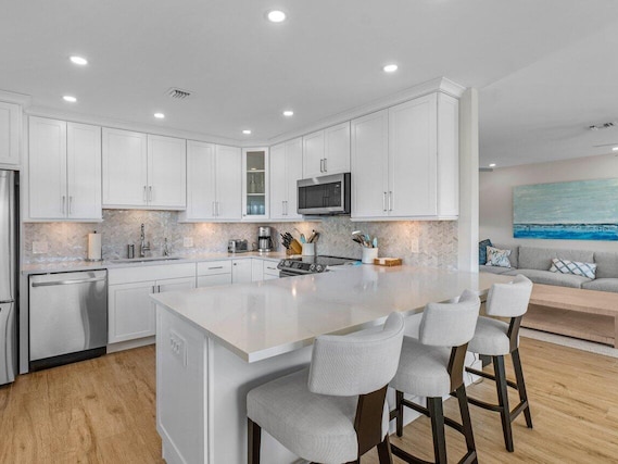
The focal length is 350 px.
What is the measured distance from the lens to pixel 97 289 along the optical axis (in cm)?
327

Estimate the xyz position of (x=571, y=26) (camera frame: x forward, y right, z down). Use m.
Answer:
(2.01, 1.45, -1.14)

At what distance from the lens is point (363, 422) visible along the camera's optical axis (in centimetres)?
117

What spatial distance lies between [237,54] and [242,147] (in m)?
2.44

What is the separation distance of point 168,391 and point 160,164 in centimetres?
293

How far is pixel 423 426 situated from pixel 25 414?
2.66m

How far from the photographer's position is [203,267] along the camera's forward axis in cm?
396

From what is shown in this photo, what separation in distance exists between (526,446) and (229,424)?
1758 mm

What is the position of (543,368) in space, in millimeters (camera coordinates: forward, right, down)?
(3211, 2076, 1215)

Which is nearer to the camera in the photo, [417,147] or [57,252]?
[417,147]

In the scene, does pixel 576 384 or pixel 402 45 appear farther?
pixel 576 384

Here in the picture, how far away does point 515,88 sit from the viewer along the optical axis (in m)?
3.08

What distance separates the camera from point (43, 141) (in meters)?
3.26

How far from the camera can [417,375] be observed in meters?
1.57

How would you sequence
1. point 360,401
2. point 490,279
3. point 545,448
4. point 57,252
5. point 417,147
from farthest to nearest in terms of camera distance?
point 57,252 → point 417,147 → point 490,279 → point 545,448 → point 360,401

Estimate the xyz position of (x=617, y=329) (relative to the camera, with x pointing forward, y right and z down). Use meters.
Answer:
(3.73, 3.14, 1.00)

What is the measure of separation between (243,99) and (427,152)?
1640 millimetres

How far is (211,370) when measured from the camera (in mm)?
1387

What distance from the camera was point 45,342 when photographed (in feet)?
9.95

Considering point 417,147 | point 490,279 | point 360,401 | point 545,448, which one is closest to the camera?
point 360,401

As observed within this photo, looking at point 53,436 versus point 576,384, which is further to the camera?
point 576,384

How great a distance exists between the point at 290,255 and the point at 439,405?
3034mm

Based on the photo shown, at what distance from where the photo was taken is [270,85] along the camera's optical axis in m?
2.78
